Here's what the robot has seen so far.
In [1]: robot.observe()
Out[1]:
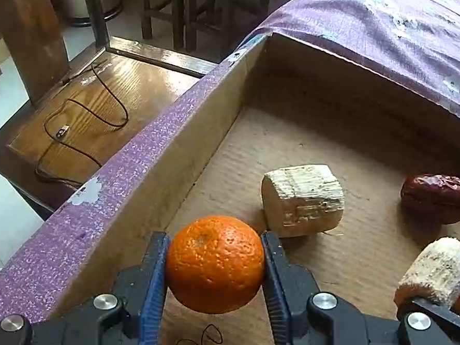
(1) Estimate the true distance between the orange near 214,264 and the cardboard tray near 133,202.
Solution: The segment joining the orange near 214,264 and the cardboard tray near 133,202 has a length of 4.5 centimeters.
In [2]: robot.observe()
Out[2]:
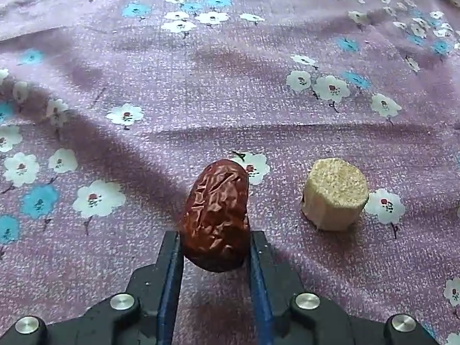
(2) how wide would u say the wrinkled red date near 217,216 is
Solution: Width-wise, the wrinkled red date near 217,216 comes in at 2.4 centimeters.
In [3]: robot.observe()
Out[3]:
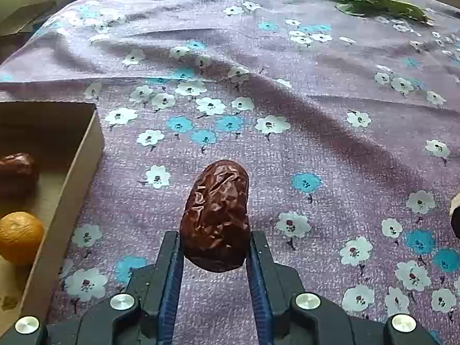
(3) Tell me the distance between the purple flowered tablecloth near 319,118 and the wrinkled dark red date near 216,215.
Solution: Going straight from the purple flowered tablecloth near 319,118 to the wrinkled dark red date near 216,215 covers 17.3 centimeters.
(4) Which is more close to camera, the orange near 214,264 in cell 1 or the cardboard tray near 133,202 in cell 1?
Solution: Looking at the orange near 214,264 in cell 1 and the cardboard tray near 133,202 in cell 1, what sits nearer the lens is the orange.
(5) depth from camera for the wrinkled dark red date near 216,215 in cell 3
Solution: The distance from the camera to the wrinkled dark red date near 216,215 in cell 3 is 10.9 centimeters.
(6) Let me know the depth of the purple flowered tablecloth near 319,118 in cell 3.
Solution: The picture puts the purple flowered tablecloth near 319,118 in cell 3 at a depth of 25.0 centimeters.
